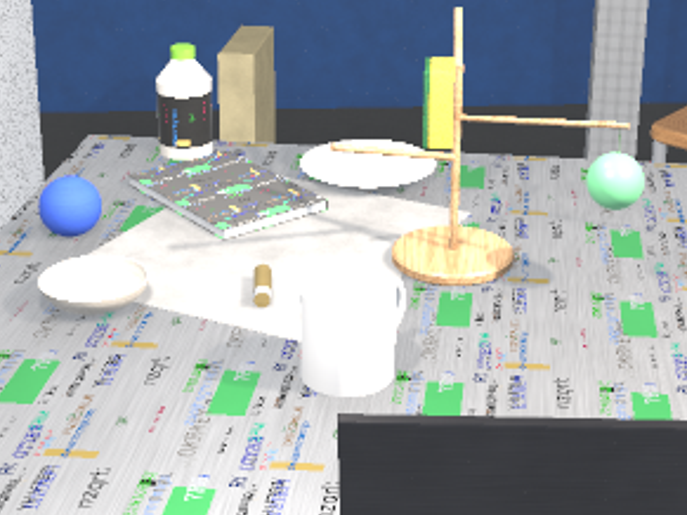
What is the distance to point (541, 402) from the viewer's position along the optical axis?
47.37 inches

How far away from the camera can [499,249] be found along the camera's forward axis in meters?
1.464

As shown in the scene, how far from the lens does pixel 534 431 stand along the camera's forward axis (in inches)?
32.08

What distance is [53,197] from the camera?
4.901ft

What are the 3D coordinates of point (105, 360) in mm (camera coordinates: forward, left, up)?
(1280, 215, -92)

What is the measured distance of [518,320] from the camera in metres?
1.346

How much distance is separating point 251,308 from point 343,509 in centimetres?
51.3

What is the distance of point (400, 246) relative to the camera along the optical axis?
1471 millimetres

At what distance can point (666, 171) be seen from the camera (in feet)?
5.634

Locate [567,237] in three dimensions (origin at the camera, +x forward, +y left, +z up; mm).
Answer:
(1528, -253, 22)

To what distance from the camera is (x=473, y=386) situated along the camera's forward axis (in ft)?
4.037

